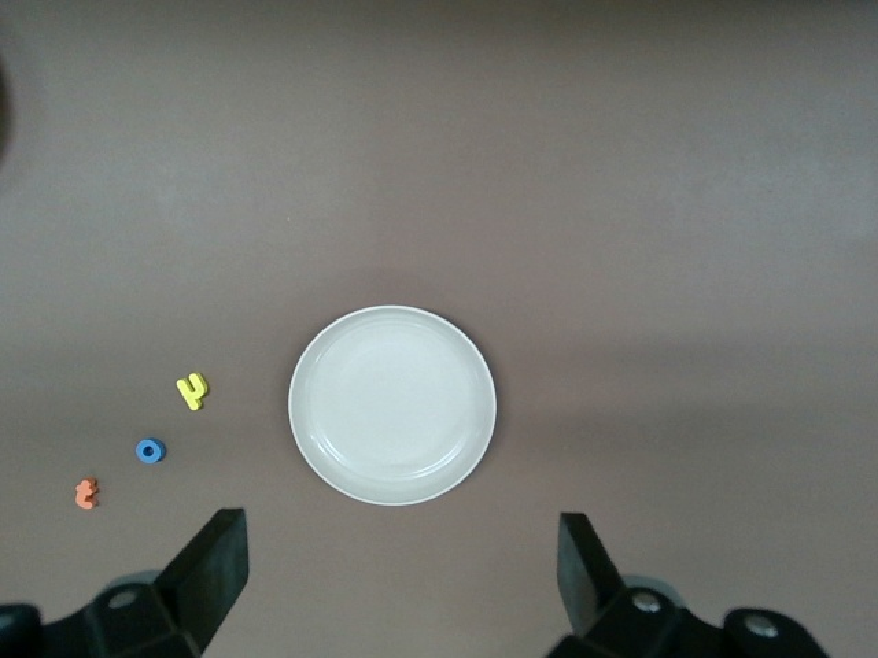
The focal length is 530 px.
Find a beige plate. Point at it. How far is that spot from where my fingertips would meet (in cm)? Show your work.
Where the fingertips would meet: at (407, 524), depth ≈ 16.4 cm
Beige plate: at (394, 403), depth ≈ 53.0 cm
Forward = object depth - fingertip depth = 53.0 - 16.4 = 36.6 cm
Right of the fingertips ≈ -3.7 cm
Down from the fingertips ≈ 1.3 cm
Total distance = √(forward² + right² + down²) = √(36.6² + (-3.7)² + 1.3²) = 36.8 cm
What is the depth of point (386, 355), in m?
0.521
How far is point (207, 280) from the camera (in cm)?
51.6
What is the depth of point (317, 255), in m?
0.513
